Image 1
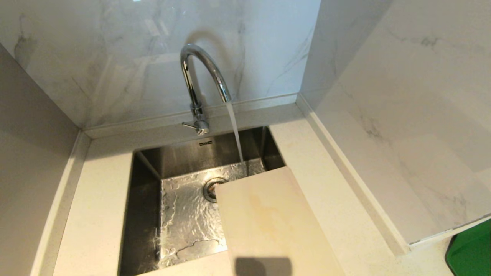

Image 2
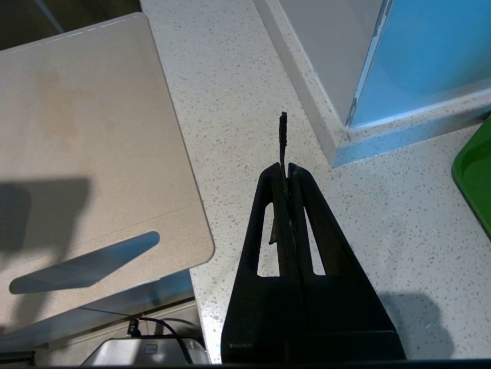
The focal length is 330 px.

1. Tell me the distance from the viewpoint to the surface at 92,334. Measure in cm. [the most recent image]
110.7 cm.
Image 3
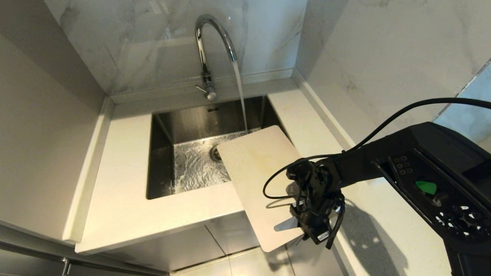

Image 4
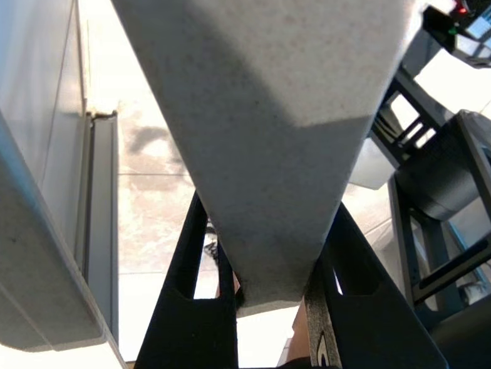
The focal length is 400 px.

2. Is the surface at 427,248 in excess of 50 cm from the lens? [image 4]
Yep.
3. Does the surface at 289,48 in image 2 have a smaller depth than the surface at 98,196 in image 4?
Yep.
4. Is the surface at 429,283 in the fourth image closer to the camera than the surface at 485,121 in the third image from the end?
Nope.
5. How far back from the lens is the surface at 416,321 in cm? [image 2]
29.5 cm.
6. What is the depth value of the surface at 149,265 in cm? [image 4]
151.3 cm.
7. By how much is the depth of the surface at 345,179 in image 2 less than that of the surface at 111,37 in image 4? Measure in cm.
53.4 cm.
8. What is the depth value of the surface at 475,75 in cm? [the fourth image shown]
120.4 cm.
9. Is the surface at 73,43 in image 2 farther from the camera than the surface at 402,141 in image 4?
Nope.
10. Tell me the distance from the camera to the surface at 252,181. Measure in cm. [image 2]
36.7 cm.
